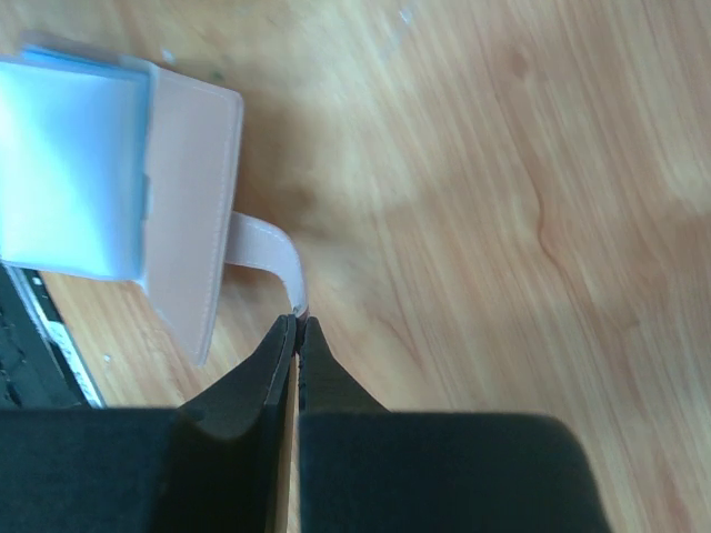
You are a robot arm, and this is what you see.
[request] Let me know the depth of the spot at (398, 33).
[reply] approximately 170 millimetres
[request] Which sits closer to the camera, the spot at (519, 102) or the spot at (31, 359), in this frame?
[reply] the spot at (519, 102)
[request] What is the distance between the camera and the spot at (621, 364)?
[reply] approximately 179 millimetres
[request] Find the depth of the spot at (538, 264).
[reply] approximately 177 millimetres
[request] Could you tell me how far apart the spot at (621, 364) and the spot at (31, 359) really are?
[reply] approximately 310 millimetres
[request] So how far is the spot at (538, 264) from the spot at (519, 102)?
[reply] approximately 57 millimetres
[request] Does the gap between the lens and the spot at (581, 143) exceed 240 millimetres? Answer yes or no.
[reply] no
